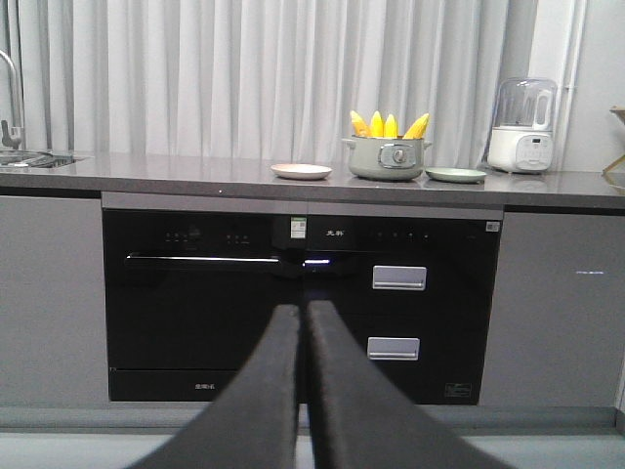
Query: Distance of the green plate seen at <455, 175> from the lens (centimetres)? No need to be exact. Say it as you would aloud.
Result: one hundred fifty-two centimetres
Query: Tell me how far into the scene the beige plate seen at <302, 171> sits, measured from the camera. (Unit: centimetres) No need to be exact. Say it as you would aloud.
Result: one hundred fifty-eight centimetres
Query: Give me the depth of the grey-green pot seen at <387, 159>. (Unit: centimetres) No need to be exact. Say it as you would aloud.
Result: one hundred forty-six centimetres
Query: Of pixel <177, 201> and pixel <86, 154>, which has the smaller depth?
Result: pixel <177, 201>
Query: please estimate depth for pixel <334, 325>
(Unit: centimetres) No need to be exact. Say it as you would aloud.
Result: ten centimetres
